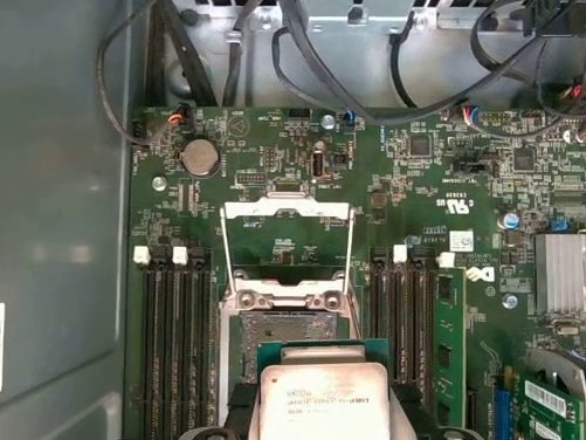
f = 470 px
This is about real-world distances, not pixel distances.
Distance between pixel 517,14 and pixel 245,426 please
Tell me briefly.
The distance separating pixel 517,14 and pixel 245,426 is roughly 27.5 centimeters.
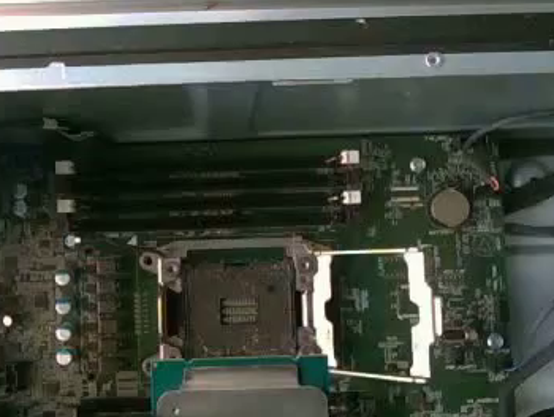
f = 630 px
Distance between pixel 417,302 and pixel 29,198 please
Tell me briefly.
The distance separating pixel 417,302 and pixel 29,198 is roughly 21.2 centimeters.
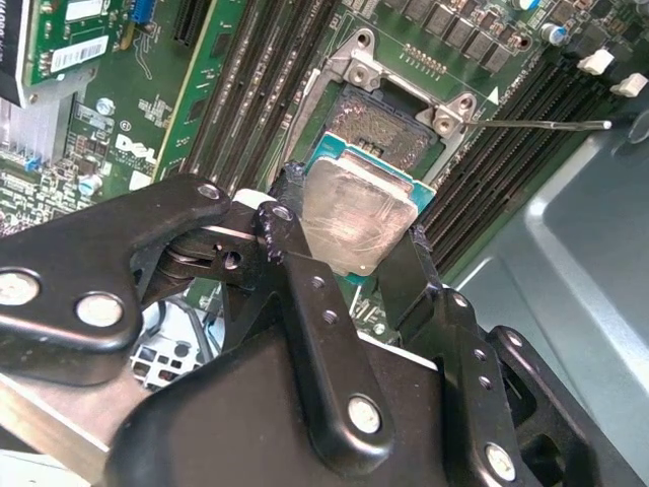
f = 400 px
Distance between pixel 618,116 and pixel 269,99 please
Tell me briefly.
The distance separating pixel 618,116 and pixel 269,99 is roughly 16.2 centimeters.
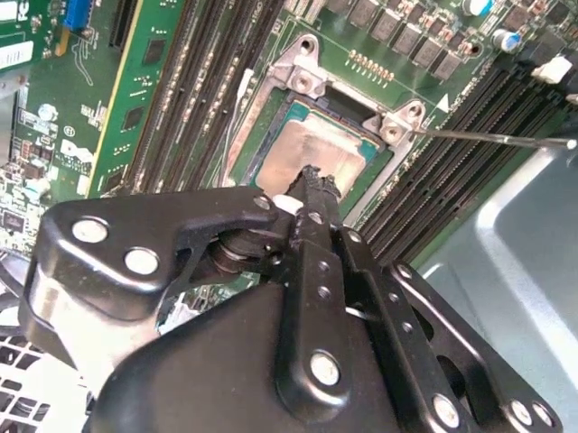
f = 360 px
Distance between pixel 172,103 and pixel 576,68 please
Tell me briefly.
The distance separating pixel 172,103 and pixel 576,68 is roughly 16.5 centimeters.
